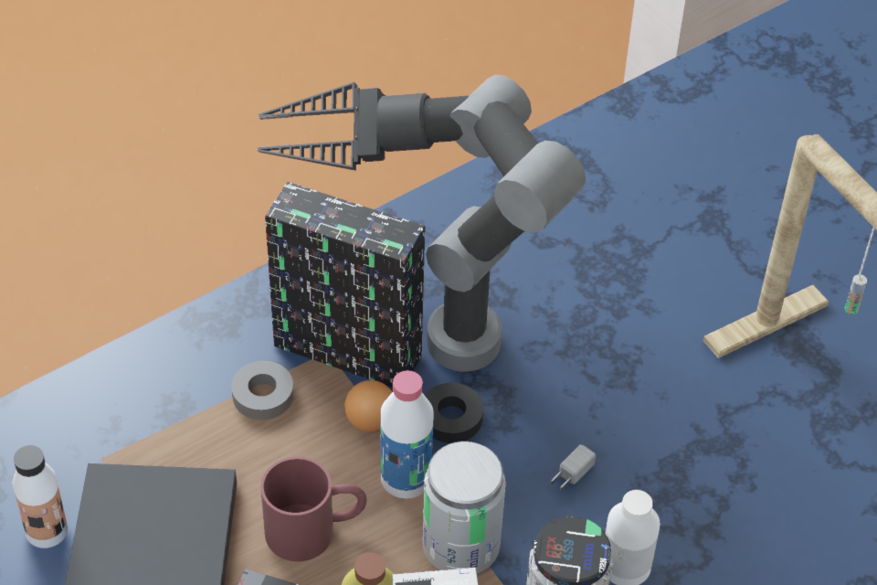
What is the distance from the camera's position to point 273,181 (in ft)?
11.101

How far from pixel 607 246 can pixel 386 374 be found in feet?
1.122

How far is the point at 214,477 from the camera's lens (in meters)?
1.997

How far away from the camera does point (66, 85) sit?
3.532m

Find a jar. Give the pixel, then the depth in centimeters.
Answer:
[463, 507], 185.9 centimeters

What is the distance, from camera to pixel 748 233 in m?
2.283

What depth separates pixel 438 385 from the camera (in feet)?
6.878

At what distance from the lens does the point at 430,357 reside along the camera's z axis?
2.146 meters

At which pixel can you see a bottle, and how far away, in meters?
(632,537), 1.890 meters

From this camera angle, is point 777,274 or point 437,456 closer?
point 437,456

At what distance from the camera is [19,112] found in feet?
11.424

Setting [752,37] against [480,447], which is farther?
[752,37]

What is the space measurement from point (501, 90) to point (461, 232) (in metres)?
0.179

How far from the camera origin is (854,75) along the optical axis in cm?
247.0

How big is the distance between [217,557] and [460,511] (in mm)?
266

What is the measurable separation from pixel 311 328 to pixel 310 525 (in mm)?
267

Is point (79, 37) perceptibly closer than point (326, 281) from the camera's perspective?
No

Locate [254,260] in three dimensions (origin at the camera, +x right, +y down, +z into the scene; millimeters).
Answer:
(-321, -55, 3259)

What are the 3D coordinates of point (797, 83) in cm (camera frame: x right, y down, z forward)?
(47.3, -27.5, 245.7)
